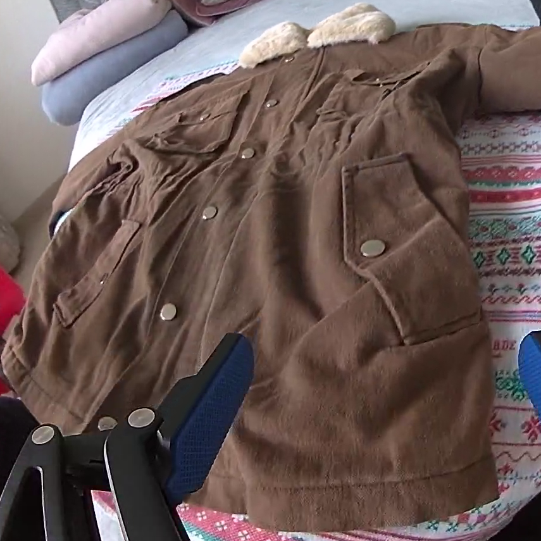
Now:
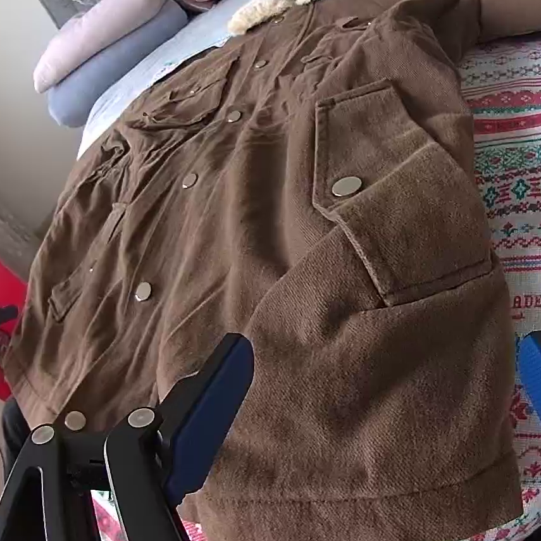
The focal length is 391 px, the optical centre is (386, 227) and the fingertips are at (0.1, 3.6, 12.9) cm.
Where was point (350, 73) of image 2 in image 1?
[372, 144]
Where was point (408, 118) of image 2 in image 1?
[419, 190]
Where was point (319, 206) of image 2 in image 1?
[351, 263]
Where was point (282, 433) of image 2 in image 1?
[326, 436]
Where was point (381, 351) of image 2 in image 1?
[403, 377]
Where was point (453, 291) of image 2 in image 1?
[453, 335]
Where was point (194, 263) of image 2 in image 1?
[227, 294]
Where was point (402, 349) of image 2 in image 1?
[416, 376]
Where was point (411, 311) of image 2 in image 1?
[424, 349]
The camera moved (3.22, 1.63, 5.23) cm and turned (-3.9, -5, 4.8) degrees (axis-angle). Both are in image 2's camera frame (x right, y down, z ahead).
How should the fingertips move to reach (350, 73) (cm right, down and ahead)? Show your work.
Same point in image 1: (372, 144)
Lens distortion: small
Corrected for the turn = (372, 144) rotated by (3.9, 5, -4.8) degrees = (398, 116)
Shift in x = 398 - 350 = 48 px
Pixels from centre = 398 - 386 = 12 px
Depth = (focal length · move right - pixels from centre · move ahead) / shift = (391 · 3.22 - 12 · 5.23) / 48 = (1259.02 - 62.76) / 48 = 1196.26 / 48 = 24.9 cm
Right of the camera ≈ -2.5 cm
Down from the camera ≈ -10.5 cm
Offset = (right, down, depth) - fingertips = (-2.5, -10.5, 24.9) - (0.1, 3.6, 12.9) = (-2.6, -14.1, 12.0) cm
Would closing now pinch that exact spot? no
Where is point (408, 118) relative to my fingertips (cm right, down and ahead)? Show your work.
Same point in image 1: (419, 190)
Lens distortion: small
Corrected for the turn = (419, 190) rotated by (3.9, 5, -4.8) degrees = (450, 158)
Shift in x = 450 - 408 = 42 px
Pixels from centre = 450 - 386 = 64 px
Depth = (focal length · move right - pixels from centre · move ahead) / shift = (391 · 3.22 - 64 · 5.23) / 42 = (1259.02 - 334.72) / 42 = 924.3 / 42 = 22.0 cm
Right of the camera ≈ 1.3 cm
Down from the camera ≈ -6.3 cm
Offset = (right, down, depth) - fingertips = (1.3, -6.3, 22.0) - (0.1, 3.6, 12.9) = (1.2, -9.9, 9.1) cm
Would closing now pinch that exact spot? no
